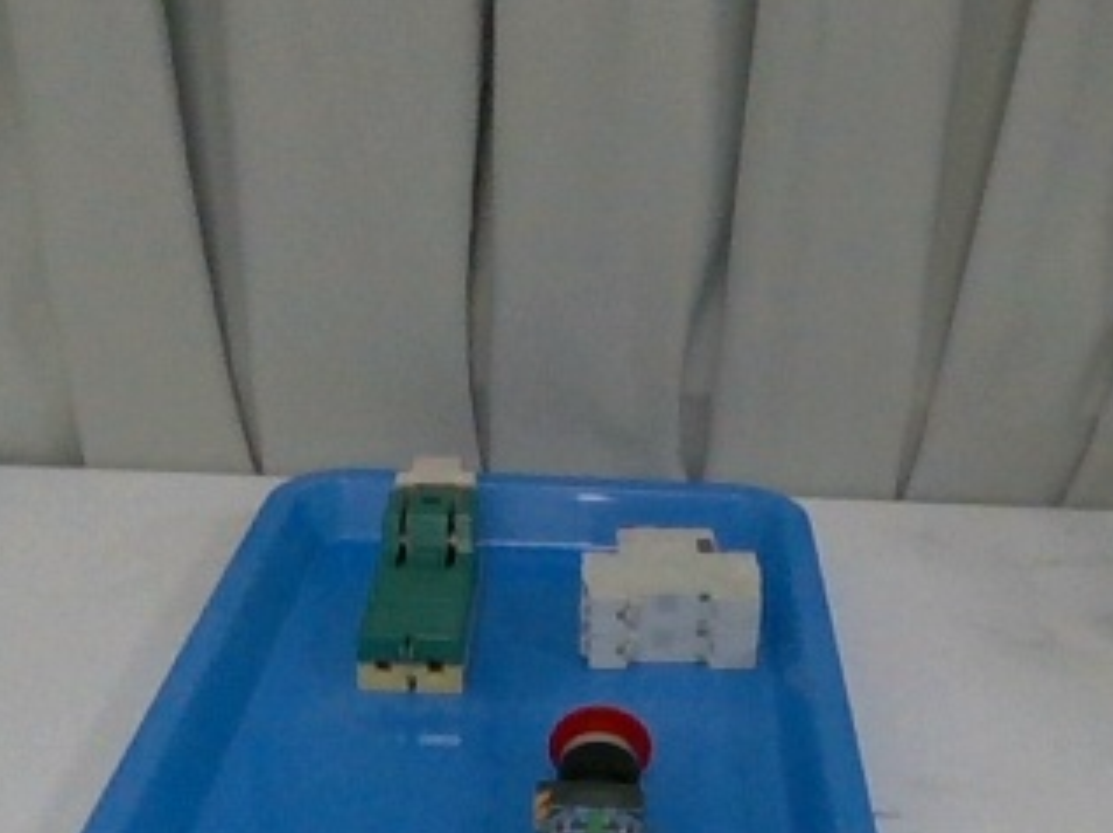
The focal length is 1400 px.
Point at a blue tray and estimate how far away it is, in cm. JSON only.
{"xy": [292, 810], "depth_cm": 52.0}
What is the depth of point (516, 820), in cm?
51.8
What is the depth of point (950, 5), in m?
0.595
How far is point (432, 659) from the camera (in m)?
0.575
